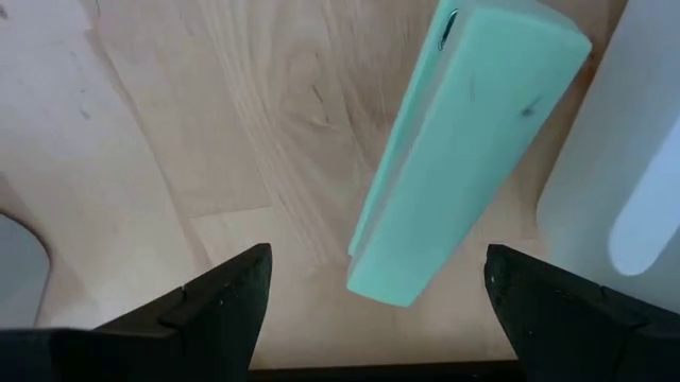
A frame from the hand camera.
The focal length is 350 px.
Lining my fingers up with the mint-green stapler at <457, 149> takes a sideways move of 0.8 in right.
